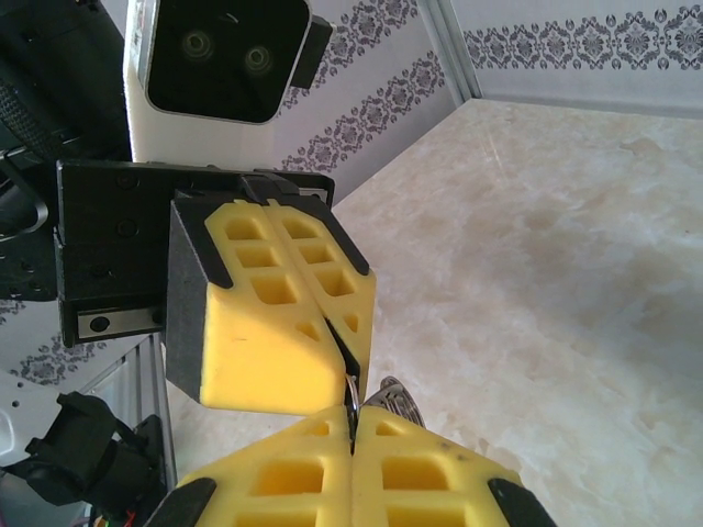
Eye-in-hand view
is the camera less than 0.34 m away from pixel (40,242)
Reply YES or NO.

YES

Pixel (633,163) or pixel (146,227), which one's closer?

pixel (146,227)

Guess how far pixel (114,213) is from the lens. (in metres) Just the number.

0.129

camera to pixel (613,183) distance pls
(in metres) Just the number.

0.472

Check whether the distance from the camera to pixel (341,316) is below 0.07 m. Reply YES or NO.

NO

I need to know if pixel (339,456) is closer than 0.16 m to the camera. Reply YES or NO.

YES

